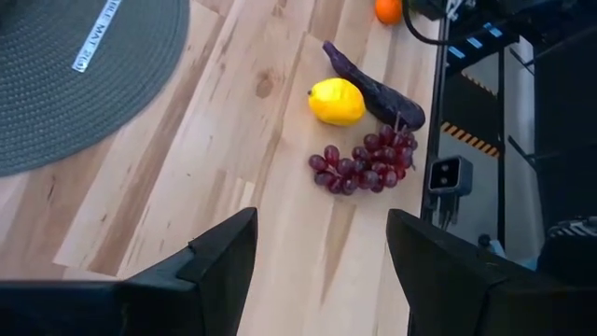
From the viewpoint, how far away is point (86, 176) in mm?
243

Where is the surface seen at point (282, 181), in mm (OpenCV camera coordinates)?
(-19, 11, 320)

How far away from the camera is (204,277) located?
61 mm

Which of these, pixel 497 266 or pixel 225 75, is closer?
pixel 497 266

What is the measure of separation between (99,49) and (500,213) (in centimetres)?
213.9

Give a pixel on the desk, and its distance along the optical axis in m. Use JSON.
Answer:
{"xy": [233, 177], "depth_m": 0.297}

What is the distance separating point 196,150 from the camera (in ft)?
0.939

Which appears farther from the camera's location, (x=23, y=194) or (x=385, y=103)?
(x=385, y=103)

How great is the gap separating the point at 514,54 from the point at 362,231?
273.5cm

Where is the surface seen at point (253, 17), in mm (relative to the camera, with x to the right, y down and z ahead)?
(-54, -177, 347)

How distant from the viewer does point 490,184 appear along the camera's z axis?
6.075 feet

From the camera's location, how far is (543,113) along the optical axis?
216.3 centimetres

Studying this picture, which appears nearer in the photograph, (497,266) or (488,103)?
(497,266)

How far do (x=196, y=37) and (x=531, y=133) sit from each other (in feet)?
8.549

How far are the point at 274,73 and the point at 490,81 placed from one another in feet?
7.461

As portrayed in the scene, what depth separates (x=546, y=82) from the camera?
223.1 cm

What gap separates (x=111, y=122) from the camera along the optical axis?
25.8 cm

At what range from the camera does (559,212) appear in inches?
73.77
